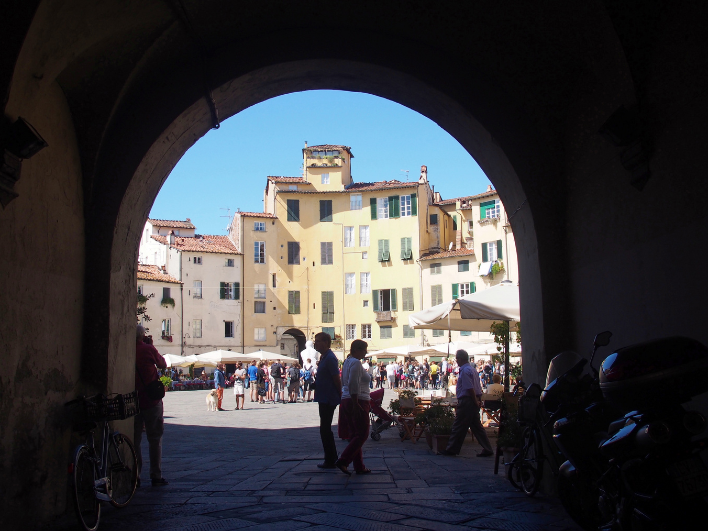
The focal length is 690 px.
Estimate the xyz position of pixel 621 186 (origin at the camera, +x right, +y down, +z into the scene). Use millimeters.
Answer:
(1834, -543, 4742)

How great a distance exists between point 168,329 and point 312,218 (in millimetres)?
12419

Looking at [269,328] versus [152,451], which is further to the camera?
[269,328]

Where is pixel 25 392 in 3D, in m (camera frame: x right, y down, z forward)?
(-2.15, 0.83, 4.48)

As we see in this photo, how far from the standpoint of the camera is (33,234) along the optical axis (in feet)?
15.2

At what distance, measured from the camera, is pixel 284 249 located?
159 ft

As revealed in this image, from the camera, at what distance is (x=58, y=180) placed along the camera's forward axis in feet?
16.8

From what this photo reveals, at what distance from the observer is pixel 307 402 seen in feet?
82.0

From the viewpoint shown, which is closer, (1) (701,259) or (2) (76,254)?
(1) (701,259)

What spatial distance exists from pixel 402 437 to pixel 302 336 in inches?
1470

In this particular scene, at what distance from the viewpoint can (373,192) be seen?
157 ft

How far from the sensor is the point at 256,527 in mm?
4533

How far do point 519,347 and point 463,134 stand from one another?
3017 centimetres

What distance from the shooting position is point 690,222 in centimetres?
388

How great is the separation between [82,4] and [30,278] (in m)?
1.81

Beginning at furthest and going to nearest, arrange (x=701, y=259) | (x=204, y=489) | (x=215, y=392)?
(x=215, y=392), (x=204, y=489), (x=701, y=259)

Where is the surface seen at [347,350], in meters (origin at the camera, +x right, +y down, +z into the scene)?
(-0.45, 5.73, 46.65)

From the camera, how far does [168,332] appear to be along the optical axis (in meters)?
45.4

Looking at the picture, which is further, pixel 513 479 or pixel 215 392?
pixel 215 392

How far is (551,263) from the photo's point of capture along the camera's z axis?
18.7ft

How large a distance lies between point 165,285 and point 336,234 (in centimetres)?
1212

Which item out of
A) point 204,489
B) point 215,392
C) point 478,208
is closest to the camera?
point 204,489

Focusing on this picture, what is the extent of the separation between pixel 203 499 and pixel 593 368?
10.8 ft
